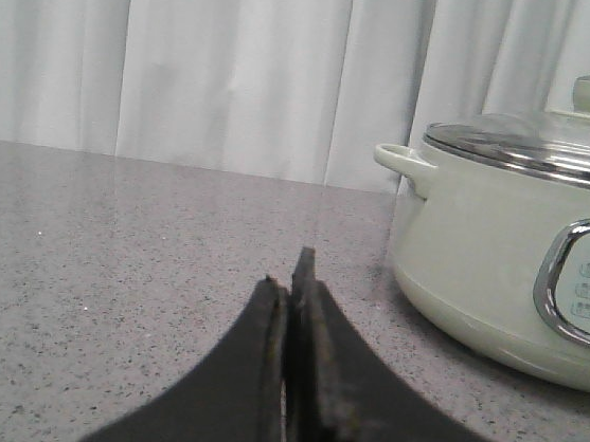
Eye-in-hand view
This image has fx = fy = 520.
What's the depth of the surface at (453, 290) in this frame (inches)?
13 in
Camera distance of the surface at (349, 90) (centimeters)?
75 cm
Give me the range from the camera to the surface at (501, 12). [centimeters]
72 cm
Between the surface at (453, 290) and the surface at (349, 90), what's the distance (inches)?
19 in
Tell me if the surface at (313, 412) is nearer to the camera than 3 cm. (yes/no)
no
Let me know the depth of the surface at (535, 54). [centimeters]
74 cm
